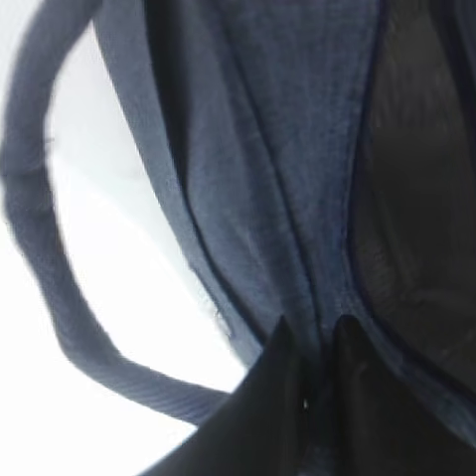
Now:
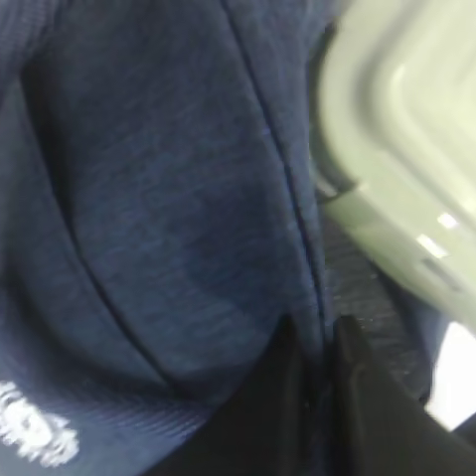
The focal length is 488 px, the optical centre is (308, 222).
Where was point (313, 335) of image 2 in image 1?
on the gripper
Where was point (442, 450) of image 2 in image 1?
on the gripper
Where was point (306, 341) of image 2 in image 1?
on the gripper
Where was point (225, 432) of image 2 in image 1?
on the gripper
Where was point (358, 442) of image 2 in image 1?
on the gripper
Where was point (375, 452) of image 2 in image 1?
on the gripper
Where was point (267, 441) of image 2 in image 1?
on the gripper
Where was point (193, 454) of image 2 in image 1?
on the gripper
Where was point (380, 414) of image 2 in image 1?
on the gripper
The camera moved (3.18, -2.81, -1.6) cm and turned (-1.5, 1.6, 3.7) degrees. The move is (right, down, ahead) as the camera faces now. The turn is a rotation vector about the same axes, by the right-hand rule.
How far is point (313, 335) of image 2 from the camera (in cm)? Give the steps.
Same point in image 1: it moves with the camera, so can't triangulate
Depth ~ 10.3 cm
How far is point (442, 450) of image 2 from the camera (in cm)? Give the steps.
Same point in image 1: it moves with the camera, so can't triangulate
Depth ~ 6.7 cm
